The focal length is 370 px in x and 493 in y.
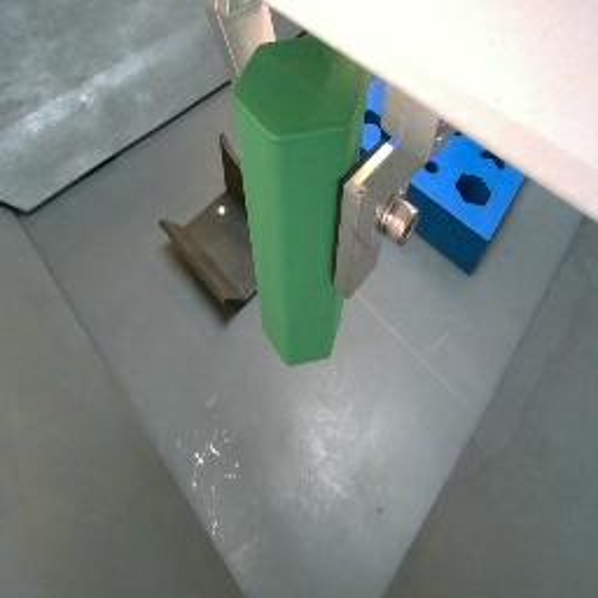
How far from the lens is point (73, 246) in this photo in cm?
45.6

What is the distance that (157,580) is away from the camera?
0.875 feet

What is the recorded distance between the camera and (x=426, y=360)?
0.401 meters

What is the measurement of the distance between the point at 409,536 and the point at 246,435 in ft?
0.546

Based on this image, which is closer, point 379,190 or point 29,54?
point 379,190

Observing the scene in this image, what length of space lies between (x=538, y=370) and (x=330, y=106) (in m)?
0.369

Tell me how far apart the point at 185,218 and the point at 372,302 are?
254 mm

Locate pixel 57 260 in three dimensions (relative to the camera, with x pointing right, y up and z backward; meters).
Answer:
(-0.291, 0.036, -0.447)

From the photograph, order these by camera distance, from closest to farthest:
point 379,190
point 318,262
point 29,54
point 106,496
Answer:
point 379,190, point 318,262, point 106,496, point 29,54

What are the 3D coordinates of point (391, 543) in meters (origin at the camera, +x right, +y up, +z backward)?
(0.089, -0.164, -0.324)

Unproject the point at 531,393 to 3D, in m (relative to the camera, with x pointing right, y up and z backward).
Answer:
(0.232, -0.069, -0.351)

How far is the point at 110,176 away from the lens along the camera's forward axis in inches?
20.07

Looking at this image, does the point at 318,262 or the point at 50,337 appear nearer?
the point at 318,262

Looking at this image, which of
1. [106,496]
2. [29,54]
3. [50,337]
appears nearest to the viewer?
[106,496]

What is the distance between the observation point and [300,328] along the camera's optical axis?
15.4cm

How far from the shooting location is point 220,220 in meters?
0.469

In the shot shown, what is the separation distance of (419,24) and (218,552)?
12.94 inches

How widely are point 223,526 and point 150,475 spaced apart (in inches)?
2.89

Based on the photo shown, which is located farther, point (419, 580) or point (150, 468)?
point (150, 468)

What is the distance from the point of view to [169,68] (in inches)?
21.81

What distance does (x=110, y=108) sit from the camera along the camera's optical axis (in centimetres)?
51.5

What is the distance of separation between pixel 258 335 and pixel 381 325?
0.142 meters

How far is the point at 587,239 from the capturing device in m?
0.456
